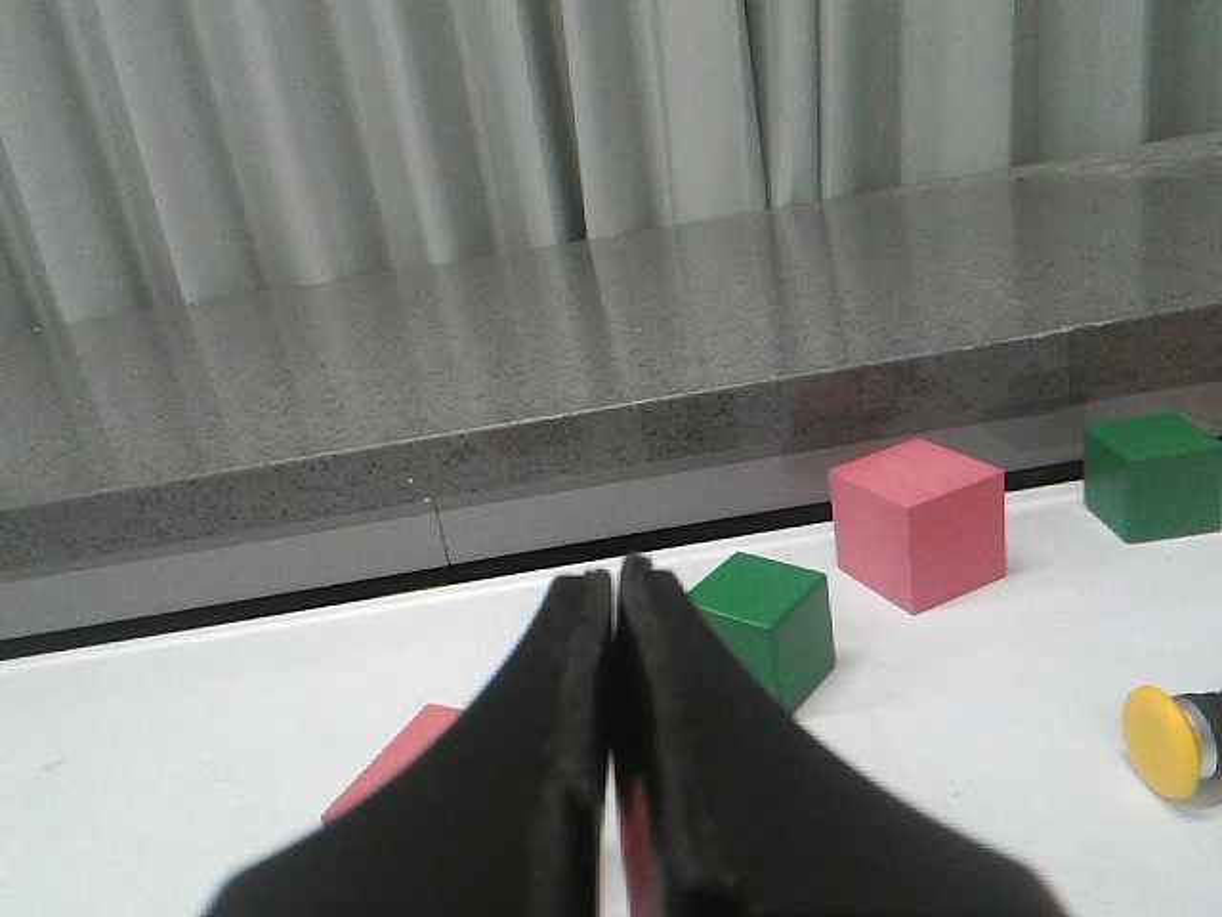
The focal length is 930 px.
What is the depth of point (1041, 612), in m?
0.45
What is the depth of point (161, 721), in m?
0.49
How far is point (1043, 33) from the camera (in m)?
1.12
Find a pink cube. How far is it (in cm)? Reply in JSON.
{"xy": [919, 507], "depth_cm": 44.8}
